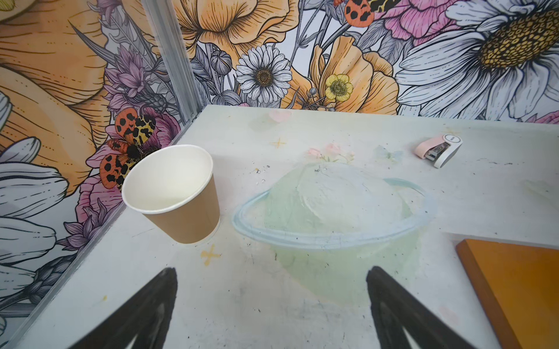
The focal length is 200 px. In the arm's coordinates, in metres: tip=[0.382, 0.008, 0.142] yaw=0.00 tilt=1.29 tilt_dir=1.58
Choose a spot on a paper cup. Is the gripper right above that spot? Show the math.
Paper cup: at (169, 185)
Where the gripper would land: (277, 337)
Gap right in the picture ~ -0.127 m
Gap up in the picture ~ 0.131 m
Picture right, in the arm's axes = (cos(yaw), sin(yaw)) = (cos(0.00), sin(0.00)) = (1.000, 0.000)
Picture up, in the arm's axes = (-sin(yaw), cos(yaw)) = (0.000, 1.000)
Move = gap right * picture right + gap up * picture up = -0.127 * (1.000, 0.000) + 0.131 * (0.000, 1.000) = (-0.127, 0.131) m
Goal = tip + move = (0.382, 0.008) + (-0.127, 0.131) = (0.255, 0.139) m
Distance to move = sqrt((-0.127)**2 + 0.131**2) = 0.182 m
Lined up (within 0.02 m)? 0.182 >= 0.02, so no
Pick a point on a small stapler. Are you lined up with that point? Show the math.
Small stapler: at (439, 148)
Where the gripper would land: (277, 337)
Gap right in the picture ~ 0.263 m
Gap up in the picture ~ 0.207 m
Picture right, in the arm's axes = (cos(yaw), sin(yaw)) = (cos(0.00), sin(0.00)) = (1.000, 0.000)
Picture up, in the arm's axes = (-sin(yaw), cos(yaw)) = (0.000, 1.000)
Move = gap right * picture right + gap up * picture up = 0.263 * (1.000, 0.000) + 0.207 * (0.000, 1.000) = (0.263, 0.207) m
Goal = tip + move = (0.382, 0.008) + (0.263, 0.207) = (0.645, 0.215) m
Distance to move = sqrt(0.263**2 + 0.207**2) = 0.335 m
Lined up (within 0.02 m)? 0.335 >= 0.02, so no
